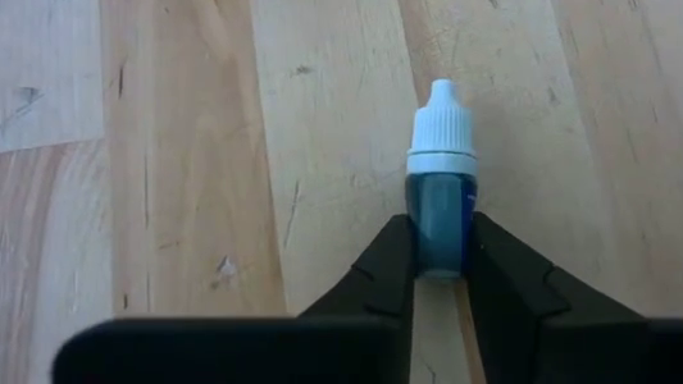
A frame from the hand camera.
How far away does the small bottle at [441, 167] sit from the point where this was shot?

9.4 centimeters

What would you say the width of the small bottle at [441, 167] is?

1.6 centimeters

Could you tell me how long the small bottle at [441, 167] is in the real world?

4.7 centimeters

